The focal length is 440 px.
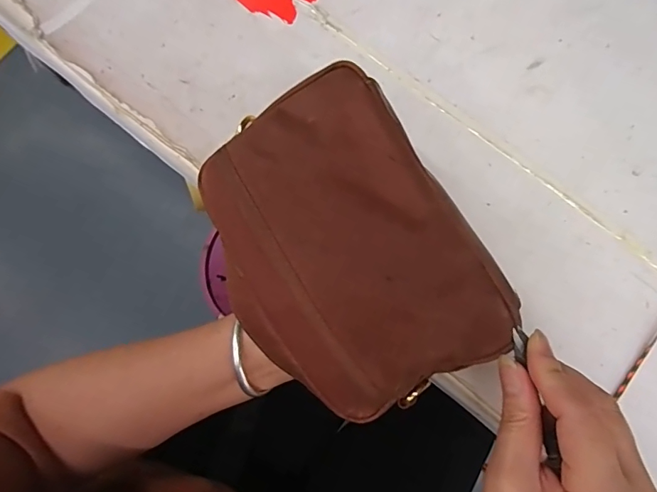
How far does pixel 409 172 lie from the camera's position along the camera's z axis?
227mm

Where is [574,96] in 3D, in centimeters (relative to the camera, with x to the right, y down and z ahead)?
(19.1, -11.5, 33.0)

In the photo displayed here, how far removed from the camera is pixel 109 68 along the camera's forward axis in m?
0.343

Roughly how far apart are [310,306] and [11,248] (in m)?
1.505

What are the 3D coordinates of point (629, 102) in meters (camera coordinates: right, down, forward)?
(0.234, -0.111, 0.330)

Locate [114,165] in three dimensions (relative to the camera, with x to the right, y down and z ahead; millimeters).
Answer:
(-689, -260, 1470)

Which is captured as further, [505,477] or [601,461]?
[505,477]

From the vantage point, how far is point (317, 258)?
230mm

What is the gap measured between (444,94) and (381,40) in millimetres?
66

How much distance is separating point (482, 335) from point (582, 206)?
15.9cm

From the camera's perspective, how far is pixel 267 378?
0.281 m

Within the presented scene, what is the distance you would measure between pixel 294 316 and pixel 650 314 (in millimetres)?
253

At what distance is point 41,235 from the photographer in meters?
1.424

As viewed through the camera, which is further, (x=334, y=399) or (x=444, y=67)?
(x=444, y=67)

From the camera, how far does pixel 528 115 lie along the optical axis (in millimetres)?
329

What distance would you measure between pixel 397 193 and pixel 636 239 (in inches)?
8.16

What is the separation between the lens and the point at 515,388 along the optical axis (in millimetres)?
219

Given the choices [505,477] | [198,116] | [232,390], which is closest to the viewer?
[505,477]

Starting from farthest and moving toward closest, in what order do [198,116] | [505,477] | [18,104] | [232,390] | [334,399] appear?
[18,104] → [198,116] → [232,390] → [334,399] → [505,477]

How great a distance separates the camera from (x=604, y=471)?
17.5 centimetres

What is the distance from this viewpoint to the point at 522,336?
223 millimetres

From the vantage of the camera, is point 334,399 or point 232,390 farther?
point 232,390

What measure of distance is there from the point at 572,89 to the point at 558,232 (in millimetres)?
115
